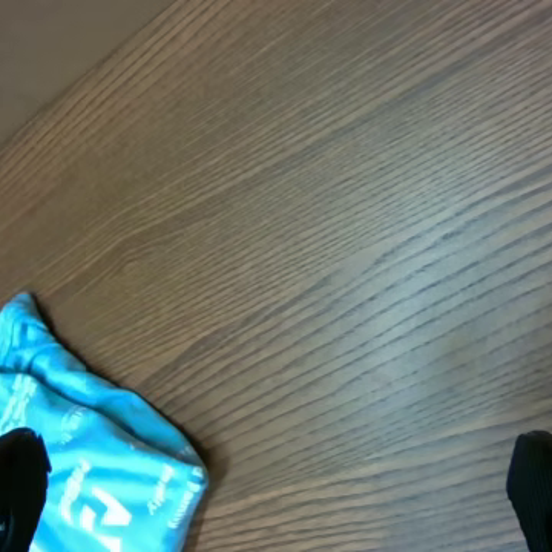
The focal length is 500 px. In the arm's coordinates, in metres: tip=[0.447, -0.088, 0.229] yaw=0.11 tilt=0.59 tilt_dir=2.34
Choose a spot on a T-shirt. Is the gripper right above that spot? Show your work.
T-shirt: pixel (83, 445)
Going straight down, the gripper lands at: (423, 340)
Offset right in the image ≈ -0.246 m
Offset up in the image ≈ -0.090 m
Image right, in the arm's axes = (cos(yaw), sin(yaw)) = (cos(0.11), sin(0.11)) = (0.994, 0.110)
Image up, in the arm's axes = (-sin(yaw), cos(yaw)) = (-0.110, 0.994)
Move = offset right × image right + offset up × image up = -0.246 × (0.994, 0.110) + (-0.090) × (-0.110, 0.994) = (-0.235, -0.117) m
Target = tip + move = (0.447, -0.088) + (-0.235, -0.117) = (0.212, -0.205) m
Distance to move = √((-0.235)² + (-0.117)²) = 0.263 m
Lined up (within 0.02 m)? 0.263 ≥ 0.02, so no
